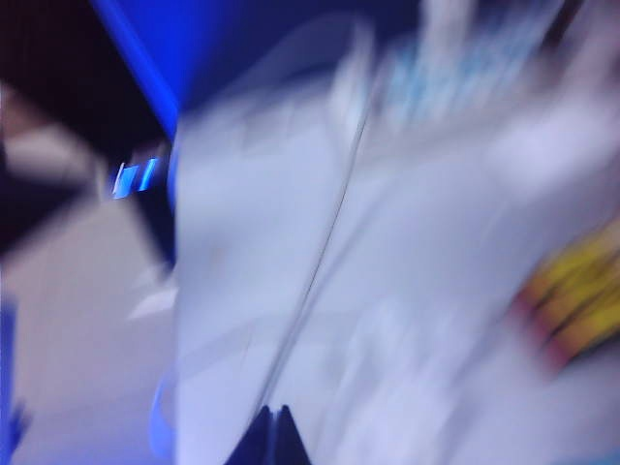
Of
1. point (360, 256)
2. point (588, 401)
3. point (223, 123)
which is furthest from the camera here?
point (223, 123)

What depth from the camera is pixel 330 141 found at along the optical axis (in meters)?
0.485

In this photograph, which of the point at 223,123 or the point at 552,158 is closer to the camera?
the point at 552,158

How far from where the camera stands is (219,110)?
533 mm

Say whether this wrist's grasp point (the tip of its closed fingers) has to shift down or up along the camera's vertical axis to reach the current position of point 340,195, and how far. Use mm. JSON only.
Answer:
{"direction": "up", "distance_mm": 74}

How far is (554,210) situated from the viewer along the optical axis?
39.4 cm

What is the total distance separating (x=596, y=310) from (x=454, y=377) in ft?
0.360

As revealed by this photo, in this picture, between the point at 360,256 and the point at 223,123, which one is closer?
the point at 360,256

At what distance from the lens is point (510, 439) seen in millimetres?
313

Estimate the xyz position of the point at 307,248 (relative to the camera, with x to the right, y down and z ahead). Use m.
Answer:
(-0.008, 0.017, 0.421)

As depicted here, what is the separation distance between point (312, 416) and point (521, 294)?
0.184m

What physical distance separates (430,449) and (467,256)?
160 mm

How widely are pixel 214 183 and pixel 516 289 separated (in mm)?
319

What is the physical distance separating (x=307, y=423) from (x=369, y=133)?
0.903ft

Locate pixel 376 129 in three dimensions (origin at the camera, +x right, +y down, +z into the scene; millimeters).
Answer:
(61, -103, 444)

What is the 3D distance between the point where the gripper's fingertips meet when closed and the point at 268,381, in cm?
28.0

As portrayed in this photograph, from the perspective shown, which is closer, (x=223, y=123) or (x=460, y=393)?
(x=460, y=393)

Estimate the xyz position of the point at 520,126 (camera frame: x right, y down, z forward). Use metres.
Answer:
(0.203, -0.104, 0.439)

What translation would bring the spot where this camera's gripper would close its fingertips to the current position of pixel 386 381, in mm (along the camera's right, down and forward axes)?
(64, 81, 251)

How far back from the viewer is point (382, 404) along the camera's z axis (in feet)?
1.110

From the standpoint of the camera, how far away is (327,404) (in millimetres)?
345

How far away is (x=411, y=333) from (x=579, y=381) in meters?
0.124

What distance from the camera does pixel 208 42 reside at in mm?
462

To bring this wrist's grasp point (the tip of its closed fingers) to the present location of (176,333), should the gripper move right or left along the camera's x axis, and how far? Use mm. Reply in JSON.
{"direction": "left", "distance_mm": 116}

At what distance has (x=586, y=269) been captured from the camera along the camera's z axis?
1.000 ft

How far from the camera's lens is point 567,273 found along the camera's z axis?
12.06 inches

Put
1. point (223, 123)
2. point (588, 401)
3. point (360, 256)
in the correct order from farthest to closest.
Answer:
point (223, 123)
point (360, 256)
point (588, 401)
